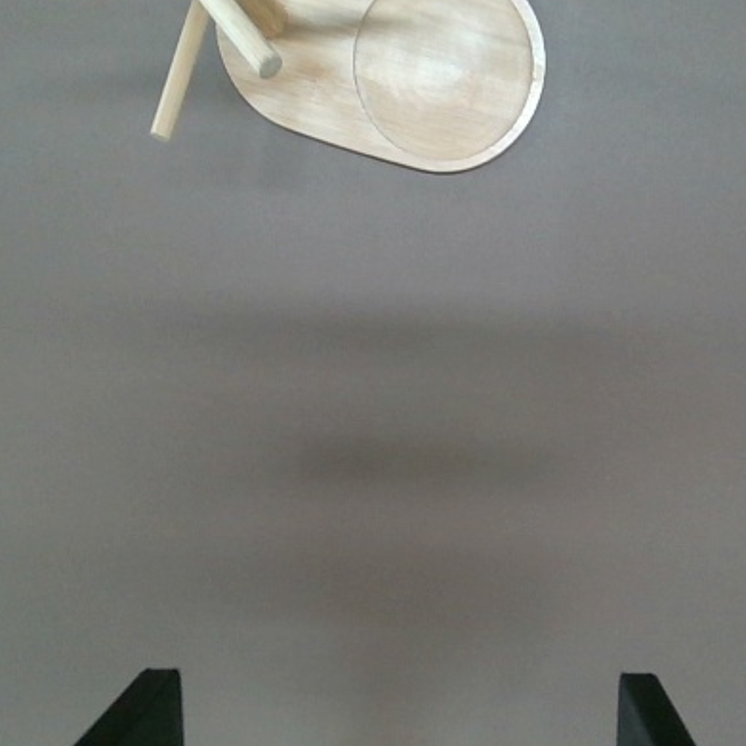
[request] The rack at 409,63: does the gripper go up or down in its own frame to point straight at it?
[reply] up
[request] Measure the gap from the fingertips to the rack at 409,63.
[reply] 17.1 in
